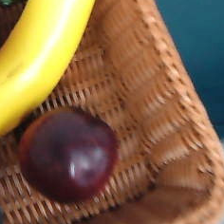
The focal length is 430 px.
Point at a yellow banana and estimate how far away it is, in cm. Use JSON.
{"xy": [13, 54], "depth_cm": 28.0}
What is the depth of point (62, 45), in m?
0.28
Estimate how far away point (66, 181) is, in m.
0.25
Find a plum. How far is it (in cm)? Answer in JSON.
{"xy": [67, 154], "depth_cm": 24.8}
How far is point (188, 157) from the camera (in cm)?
28.6
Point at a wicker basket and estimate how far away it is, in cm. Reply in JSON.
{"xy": [159, 121], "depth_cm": 30.0}
